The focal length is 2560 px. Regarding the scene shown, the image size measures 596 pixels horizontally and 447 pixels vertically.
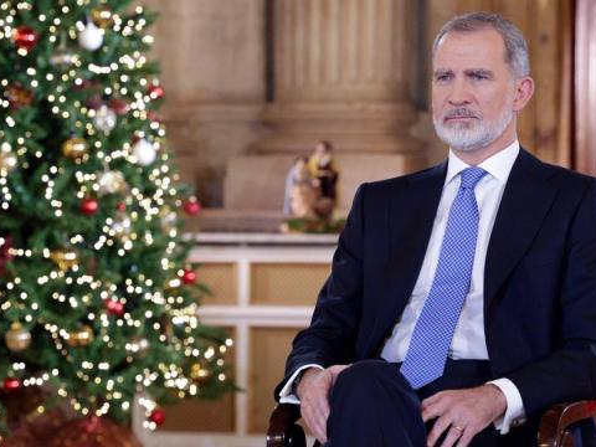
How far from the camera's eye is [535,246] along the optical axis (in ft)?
16.2

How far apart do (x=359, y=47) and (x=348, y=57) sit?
0.33ft

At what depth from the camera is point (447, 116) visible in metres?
4.99

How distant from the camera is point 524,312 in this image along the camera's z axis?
492 centimetres

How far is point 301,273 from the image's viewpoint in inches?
455

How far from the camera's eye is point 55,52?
9.47 metres

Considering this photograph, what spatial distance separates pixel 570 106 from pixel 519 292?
6.85 metres

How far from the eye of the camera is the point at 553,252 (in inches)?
194

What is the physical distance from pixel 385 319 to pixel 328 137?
10198mm

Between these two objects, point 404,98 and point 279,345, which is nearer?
point 279,345

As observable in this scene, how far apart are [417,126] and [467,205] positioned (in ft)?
33.4

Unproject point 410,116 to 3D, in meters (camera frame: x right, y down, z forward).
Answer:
(0.67, -0.64, 15.22)

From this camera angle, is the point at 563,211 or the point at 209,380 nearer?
the point at 563,211

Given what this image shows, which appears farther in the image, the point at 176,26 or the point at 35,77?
the point at 176,26

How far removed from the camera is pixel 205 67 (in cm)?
1588

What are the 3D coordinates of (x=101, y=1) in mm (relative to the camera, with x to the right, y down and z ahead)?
(-755, -850, 9840)

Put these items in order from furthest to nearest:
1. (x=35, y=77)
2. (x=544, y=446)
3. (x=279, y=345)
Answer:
(x=279, y=345), (x=35, y=77), (x=544, y=446)

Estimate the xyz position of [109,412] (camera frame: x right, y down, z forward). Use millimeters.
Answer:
(-731, 736, 9969)

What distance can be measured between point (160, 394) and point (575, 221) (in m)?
5.31

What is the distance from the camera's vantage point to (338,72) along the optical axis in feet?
50.2

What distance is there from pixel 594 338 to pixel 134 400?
6.05 metres

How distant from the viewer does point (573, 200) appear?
500 centimetres

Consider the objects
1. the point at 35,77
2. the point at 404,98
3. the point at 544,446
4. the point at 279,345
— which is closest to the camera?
the point at 544,446
